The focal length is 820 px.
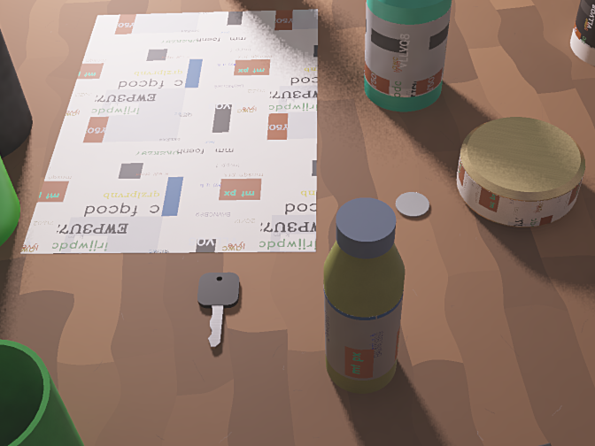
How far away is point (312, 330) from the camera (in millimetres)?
526

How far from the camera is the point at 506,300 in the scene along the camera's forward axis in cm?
53.7

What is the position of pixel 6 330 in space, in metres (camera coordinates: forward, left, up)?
(0.535, 0.191, -0.071)

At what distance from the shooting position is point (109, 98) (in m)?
0.693

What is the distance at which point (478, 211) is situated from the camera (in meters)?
0.581

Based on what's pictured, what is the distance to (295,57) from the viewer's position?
72.1 cm

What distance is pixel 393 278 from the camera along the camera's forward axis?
426 mm

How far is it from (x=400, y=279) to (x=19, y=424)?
0.769ft

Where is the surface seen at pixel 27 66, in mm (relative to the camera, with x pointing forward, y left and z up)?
(729, 241, 140)

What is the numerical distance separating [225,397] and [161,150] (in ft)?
0.757

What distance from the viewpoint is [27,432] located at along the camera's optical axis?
0.377 metres

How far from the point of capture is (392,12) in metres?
0.601

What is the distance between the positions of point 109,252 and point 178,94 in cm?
17.8
